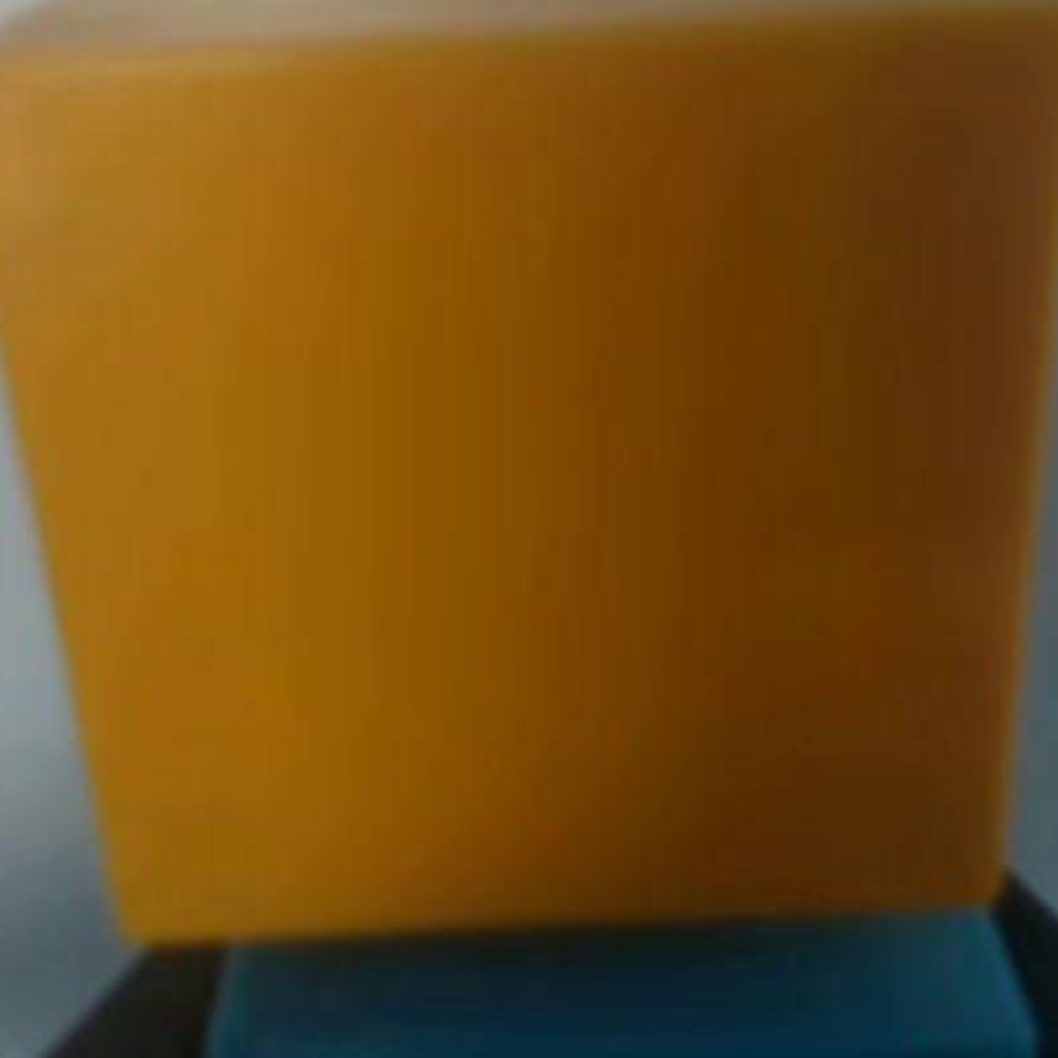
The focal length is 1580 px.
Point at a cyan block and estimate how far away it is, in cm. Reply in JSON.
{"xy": [866, 1017], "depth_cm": 9.5}
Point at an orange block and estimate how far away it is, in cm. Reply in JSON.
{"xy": [522, 308], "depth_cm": 7.5}
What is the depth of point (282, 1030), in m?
0.096
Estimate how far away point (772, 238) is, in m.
0.072
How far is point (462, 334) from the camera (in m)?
0.075
